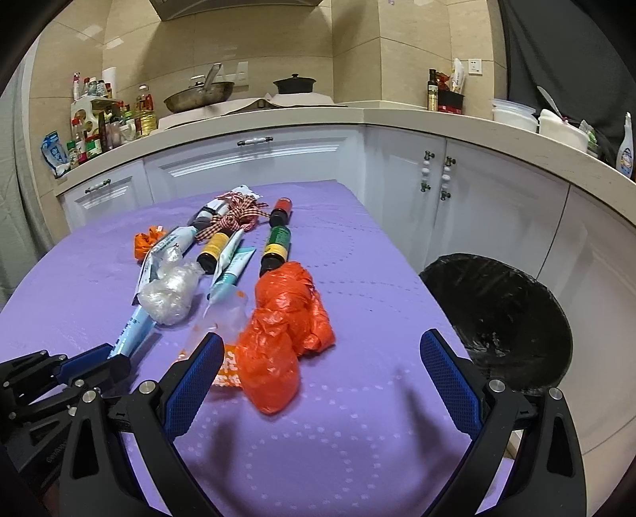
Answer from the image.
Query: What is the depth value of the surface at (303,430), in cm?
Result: About 11.2 cm.
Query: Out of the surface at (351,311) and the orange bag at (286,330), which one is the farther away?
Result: The surface at (351,311).
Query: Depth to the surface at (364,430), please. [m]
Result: About 0.110 m.
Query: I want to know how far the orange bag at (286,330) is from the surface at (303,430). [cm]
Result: About 5.8 cm.
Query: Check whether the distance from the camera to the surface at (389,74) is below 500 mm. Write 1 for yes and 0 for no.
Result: 0
